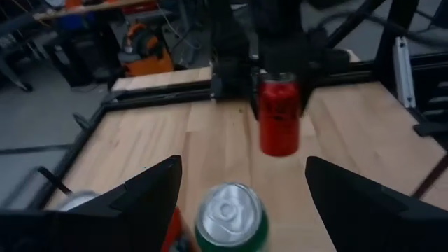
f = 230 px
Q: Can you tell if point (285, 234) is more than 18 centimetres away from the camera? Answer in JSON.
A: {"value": true}
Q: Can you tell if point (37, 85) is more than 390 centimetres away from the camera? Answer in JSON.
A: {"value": false}
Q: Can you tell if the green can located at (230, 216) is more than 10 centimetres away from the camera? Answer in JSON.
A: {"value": true}
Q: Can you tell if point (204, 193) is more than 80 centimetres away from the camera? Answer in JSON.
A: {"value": false}
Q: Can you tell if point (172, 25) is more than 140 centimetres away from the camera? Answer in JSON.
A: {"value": true}
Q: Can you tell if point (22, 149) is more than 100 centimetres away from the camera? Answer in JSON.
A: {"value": true}
